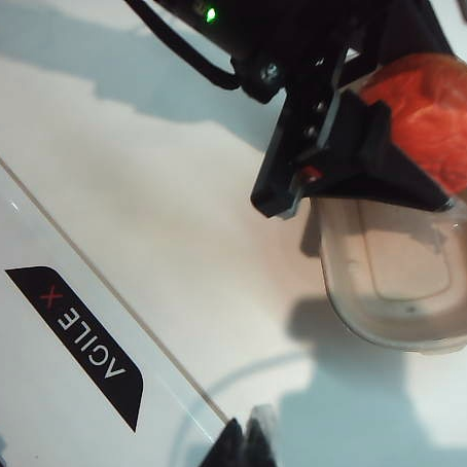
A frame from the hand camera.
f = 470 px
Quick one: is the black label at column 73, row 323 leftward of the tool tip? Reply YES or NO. YES
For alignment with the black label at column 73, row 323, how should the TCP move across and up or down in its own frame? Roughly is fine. left 0.15 m, then down 0.14 m
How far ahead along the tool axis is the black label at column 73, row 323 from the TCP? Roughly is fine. roughly 0.19 m
